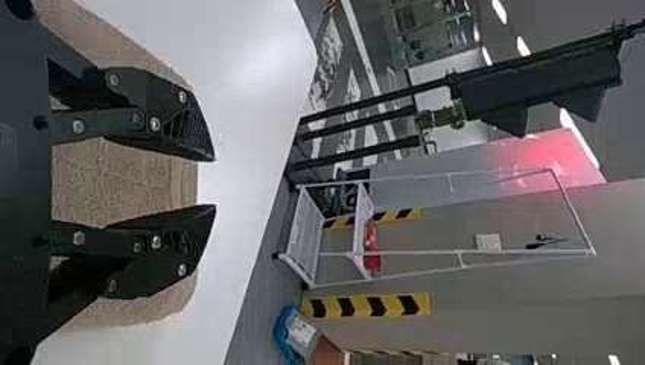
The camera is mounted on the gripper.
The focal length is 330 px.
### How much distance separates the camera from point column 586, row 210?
183 cm

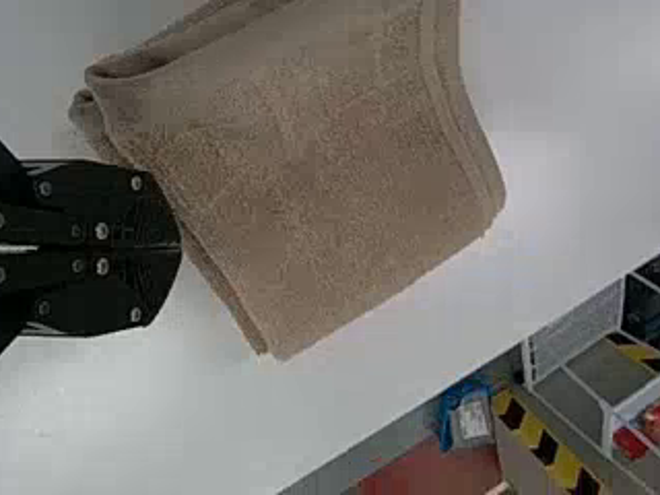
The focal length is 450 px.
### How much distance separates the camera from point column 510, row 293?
42 cm

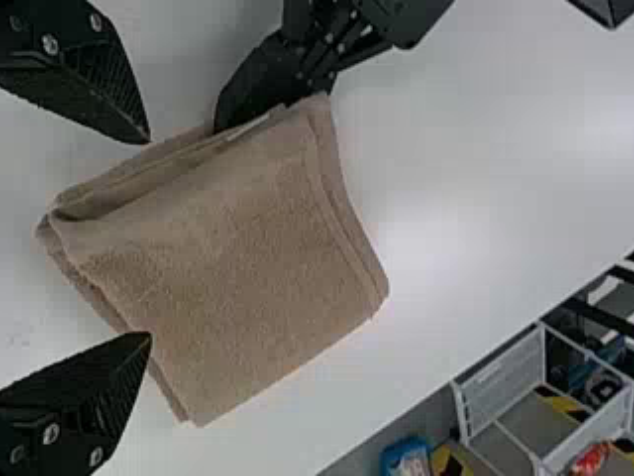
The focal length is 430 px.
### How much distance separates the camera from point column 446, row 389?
196 cm

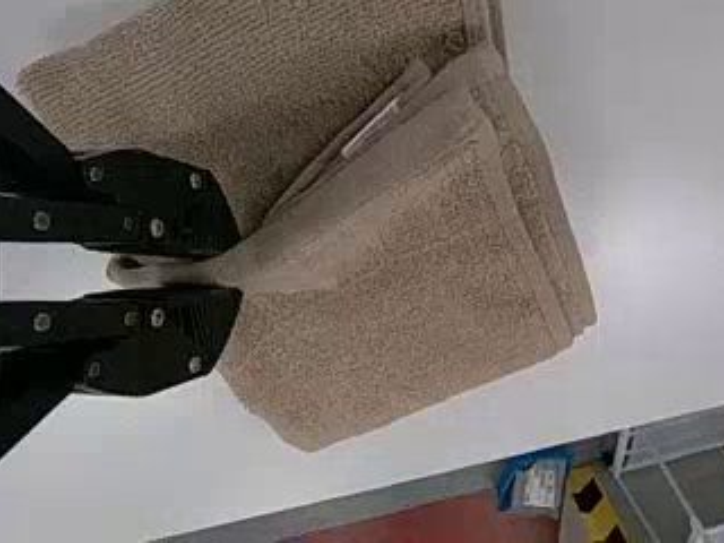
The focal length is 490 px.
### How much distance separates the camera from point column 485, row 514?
207 cm

